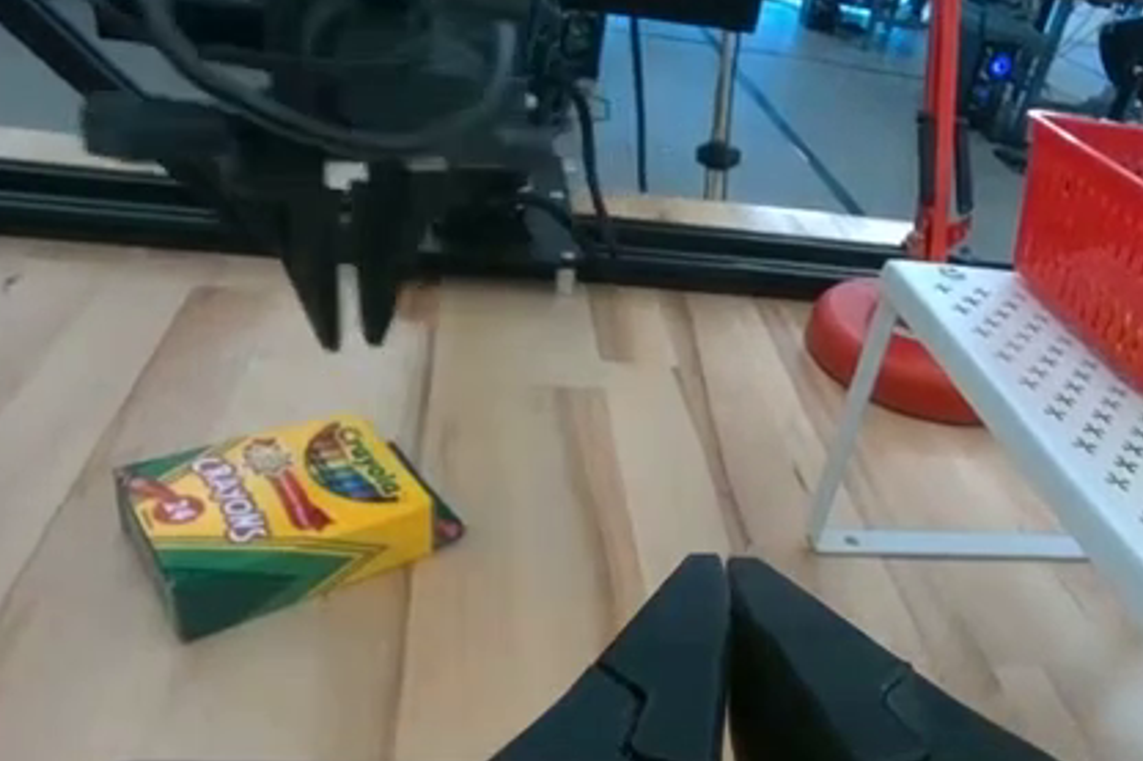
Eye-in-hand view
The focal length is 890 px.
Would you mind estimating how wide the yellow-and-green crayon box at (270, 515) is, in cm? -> 9.9
